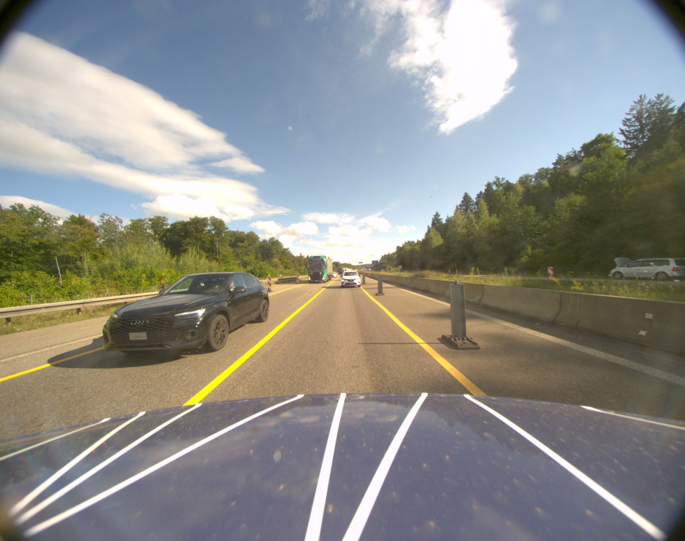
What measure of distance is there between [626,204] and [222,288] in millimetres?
35906

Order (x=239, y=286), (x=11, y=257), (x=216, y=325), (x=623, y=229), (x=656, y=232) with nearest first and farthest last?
1. (x=216, y=325)
2. (x=239, y=286)
3. (x=656, y=232)
4. (x=623, y=229)
5. (x=11, y=257)

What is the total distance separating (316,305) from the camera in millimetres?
11900

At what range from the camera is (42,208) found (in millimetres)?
58350

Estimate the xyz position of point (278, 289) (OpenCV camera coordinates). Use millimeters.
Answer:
(-6377, 1613, 23565)

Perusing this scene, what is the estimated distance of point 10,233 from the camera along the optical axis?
99.0ft

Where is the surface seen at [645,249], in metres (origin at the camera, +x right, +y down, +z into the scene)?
(27.09, -2.11, 21.61)

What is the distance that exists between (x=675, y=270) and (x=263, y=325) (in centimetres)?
2650

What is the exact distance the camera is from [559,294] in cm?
682

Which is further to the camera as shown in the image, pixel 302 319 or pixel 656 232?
pixel 656 232

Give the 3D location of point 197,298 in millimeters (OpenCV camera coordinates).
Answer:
(-3996, 681, 6573)

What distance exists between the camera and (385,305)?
11152 mm

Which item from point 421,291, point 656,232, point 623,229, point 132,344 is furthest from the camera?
point 623,229

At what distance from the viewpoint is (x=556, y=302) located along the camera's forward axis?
6.30 metres

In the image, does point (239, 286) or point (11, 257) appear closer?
point (239, 286)

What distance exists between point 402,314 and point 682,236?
26.2 m

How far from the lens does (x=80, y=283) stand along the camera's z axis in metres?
21.5

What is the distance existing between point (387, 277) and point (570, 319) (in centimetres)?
2852

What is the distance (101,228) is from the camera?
164ft

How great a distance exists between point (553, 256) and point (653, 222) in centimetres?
1312

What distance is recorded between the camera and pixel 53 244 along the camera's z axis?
107ft

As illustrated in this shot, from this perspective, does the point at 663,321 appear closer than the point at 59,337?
Yes

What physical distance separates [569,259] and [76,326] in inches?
1681
